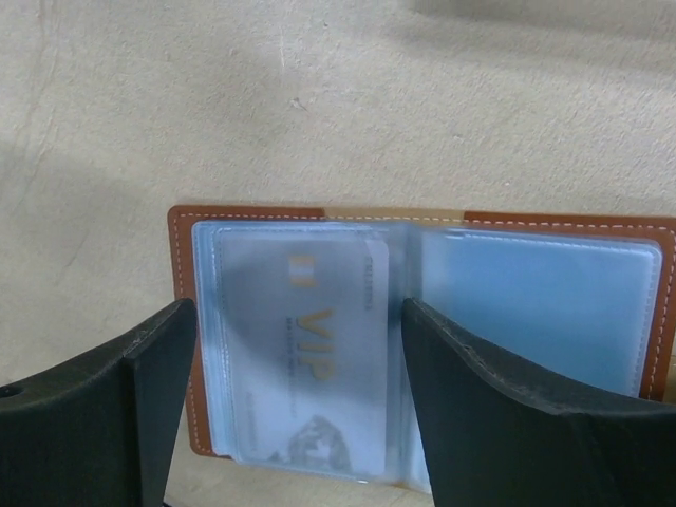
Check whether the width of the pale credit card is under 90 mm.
Yes

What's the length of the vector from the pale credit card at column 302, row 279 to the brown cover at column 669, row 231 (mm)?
107 mm

